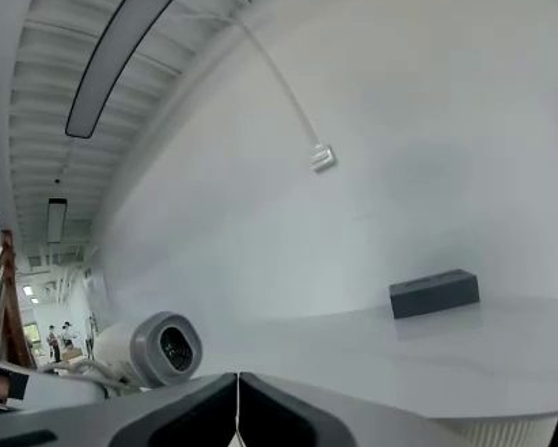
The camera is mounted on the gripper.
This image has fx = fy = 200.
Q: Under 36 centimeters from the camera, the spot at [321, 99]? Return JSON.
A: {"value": false}
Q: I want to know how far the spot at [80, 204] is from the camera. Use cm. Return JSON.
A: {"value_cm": 196.1}
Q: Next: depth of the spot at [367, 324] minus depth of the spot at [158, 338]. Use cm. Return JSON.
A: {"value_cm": 44.7}
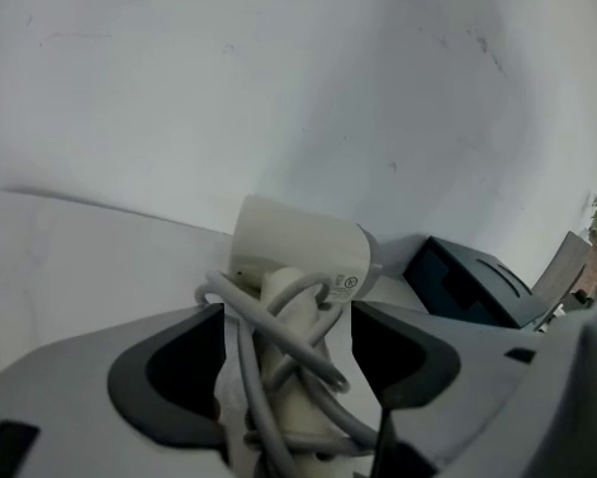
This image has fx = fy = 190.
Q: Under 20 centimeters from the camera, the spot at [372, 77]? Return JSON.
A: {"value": true}
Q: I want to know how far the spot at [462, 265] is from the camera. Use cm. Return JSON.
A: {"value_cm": 17.8}
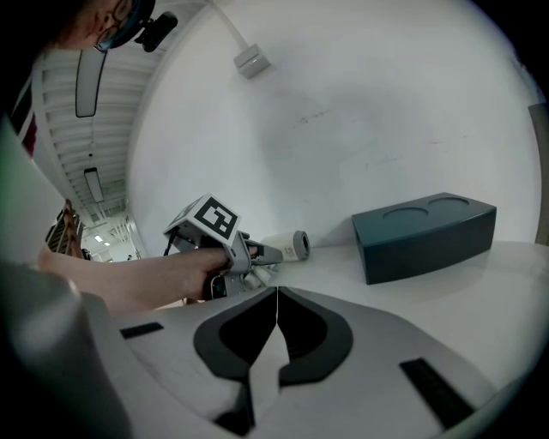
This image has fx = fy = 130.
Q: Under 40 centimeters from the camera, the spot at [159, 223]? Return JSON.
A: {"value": false}
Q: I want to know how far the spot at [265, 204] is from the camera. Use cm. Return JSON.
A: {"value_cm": 37.4}
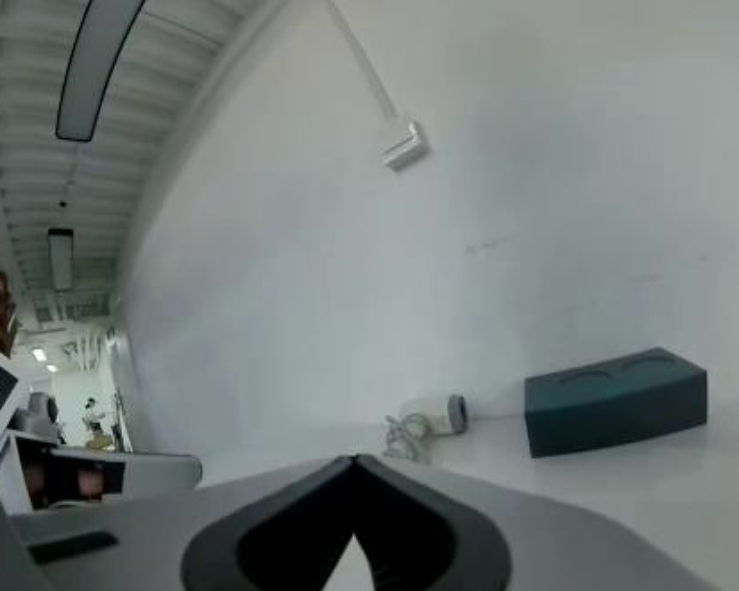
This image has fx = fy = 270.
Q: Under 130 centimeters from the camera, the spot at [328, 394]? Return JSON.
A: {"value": true}
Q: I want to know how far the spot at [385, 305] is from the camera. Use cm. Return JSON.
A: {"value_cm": 58.8}
